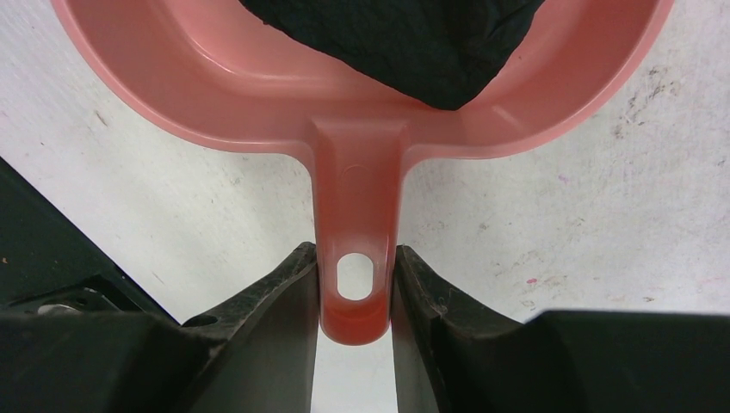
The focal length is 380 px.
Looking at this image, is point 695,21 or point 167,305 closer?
point 695,21

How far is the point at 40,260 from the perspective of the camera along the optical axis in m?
0.20

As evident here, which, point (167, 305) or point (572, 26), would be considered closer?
point (572, 26)

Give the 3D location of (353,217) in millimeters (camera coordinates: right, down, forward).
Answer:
(-3, 4, 120)

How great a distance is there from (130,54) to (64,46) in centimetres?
6.1

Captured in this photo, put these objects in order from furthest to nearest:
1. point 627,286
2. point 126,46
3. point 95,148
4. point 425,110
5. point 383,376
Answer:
point 383,376, point 627,286, point 95,148, point 425,110, point 126,46

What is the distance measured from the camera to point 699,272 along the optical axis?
0.20 meters

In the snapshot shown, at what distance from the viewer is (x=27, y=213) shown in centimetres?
18.3

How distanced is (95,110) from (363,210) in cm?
12.0

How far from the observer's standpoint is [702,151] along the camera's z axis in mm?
157

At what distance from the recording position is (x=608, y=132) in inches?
6.02

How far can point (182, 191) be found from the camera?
6.85 inches

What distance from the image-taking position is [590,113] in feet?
0.32

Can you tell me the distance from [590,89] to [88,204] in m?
0.21

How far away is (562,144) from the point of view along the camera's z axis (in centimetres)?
15.7

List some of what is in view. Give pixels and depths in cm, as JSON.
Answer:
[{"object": "pink plastic dustpan", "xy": [259, 95], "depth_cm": 12.5}]

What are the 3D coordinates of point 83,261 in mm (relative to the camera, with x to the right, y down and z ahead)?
(-155, 31, 205)

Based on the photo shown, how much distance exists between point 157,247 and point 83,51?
5.14 inches
